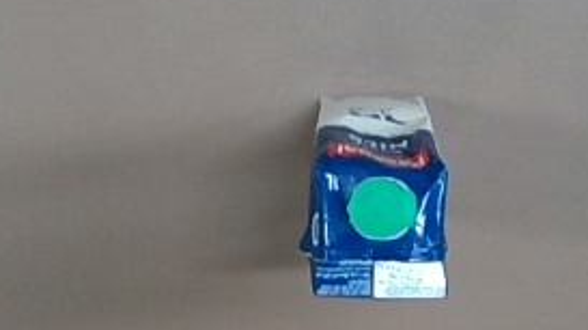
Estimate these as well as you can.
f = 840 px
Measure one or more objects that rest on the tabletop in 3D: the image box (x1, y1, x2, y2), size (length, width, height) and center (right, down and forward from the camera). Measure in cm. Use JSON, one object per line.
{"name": "blue milk carton", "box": [299, 97, 448, 300], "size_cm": [8.7, 7.1, 20.0], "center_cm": [4.6, 0.7, 52.4]}

